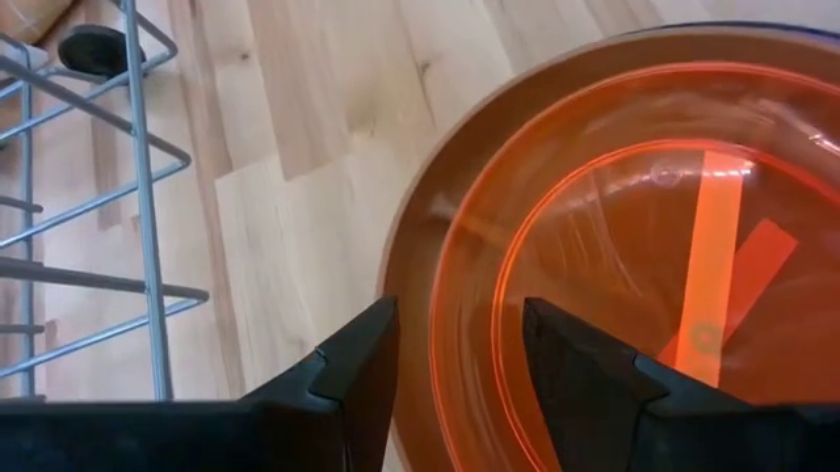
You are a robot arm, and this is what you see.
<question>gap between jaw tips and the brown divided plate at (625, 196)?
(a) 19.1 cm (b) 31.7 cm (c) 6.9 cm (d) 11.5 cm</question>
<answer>c</answer>
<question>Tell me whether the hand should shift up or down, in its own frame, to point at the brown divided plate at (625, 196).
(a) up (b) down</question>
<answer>a</answer>
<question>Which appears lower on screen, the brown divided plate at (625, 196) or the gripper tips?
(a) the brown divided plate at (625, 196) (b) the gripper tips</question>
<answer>b</answer>
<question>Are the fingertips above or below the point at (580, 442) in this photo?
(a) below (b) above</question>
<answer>b</answer>
